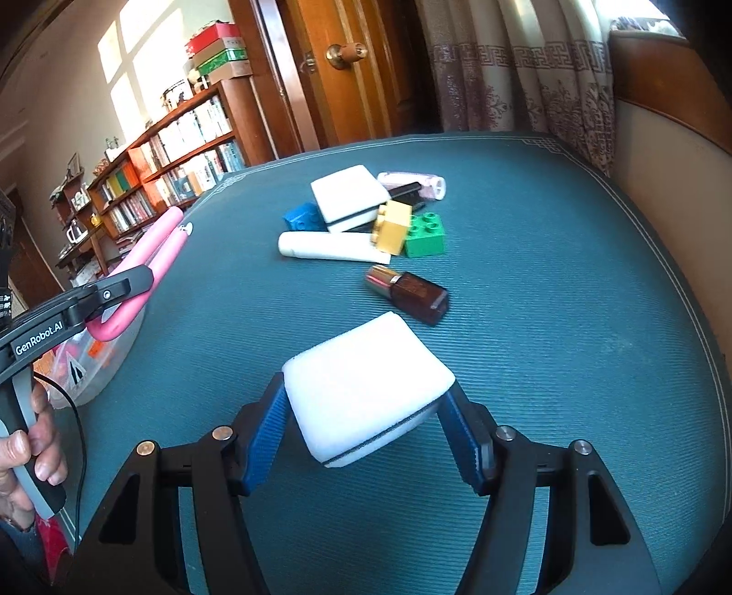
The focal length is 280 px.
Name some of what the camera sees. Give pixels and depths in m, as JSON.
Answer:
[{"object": "white sponge block", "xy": [366, 389], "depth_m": 0.099}, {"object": "cushion", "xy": [572, 320], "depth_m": 0.146}]

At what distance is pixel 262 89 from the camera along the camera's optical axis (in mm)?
998

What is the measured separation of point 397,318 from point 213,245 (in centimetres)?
32.0

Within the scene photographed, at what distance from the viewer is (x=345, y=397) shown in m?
0.098

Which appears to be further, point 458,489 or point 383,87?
point 383,87

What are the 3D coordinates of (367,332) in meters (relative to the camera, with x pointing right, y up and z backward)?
(0.002, -0.012, -0.119)

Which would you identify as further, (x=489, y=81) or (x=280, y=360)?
(x=489, y=81)

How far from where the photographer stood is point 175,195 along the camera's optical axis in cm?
131.6

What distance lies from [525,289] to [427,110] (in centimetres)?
93.6

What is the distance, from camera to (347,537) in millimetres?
100

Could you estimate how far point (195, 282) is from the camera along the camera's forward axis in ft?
0.936

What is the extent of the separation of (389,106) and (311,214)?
0.658 m

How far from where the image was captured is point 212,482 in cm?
5.3

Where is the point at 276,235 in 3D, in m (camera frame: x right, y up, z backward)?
(-0.098, 0.080, -0.306)

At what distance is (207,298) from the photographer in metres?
0.256

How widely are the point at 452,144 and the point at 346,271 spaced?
345mm

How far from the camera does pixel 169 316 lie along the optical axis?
253mm

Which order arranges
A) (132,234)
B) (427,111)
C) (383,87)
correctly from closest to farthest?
1. (383,87)
2. (427,111)
3. (132,234)
